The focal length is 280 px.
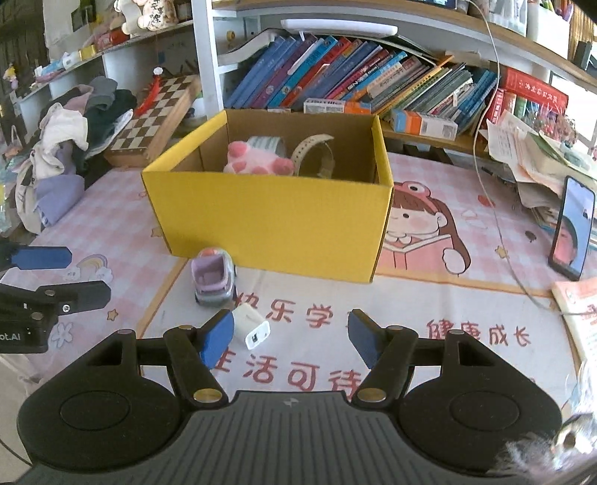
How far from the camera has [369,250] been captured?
249mm

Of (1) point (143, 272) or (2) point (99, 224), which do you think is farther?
(2) point (99, 224)

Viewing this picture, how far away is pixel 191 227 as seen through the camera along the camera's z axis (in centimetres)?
27.9

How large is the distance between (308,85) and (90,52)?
73.1 cm

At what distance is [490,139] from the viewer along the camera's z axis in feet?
1.30

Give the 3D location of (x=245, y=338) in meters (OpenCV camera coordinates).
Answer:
(-0.036, 0.073, 0.217)

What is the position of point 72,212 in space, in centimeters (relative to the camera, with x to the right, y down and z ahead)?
(-42.4, -7.0, 41.7)

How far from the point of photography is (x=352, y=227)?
23.5 centimetres

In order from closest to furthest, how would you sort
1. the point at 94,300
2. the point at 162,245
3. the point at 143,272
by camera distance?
the point at 94,300, the point at 143,272, the point at 162,245

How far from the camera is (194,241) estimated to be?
0.29 metres

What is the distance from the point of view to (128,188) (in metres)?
0.46

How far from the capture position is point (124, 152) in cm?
49.2

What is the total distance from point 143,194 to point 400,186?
1.434 feet

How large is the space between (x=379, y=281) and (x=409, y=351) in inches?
8.56

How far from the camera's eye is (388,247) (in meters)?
0.32

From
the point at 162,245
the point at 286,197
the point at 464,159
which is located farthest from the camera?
the point at 464,159

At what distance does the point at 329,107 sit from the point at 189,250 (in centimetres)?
42.3

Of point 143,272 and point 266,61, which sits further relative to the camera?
point 266,61

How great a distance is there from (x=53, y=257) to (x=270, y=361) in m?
0.21

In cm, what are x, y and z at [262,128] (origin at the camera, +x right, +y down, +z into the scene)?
(-4.1, -18.3, 39.7)

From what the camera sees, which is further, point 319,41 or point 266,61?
point 266,61

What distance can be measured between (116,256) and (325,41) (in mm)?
572

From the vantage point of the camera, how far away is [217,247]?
291 millimetres
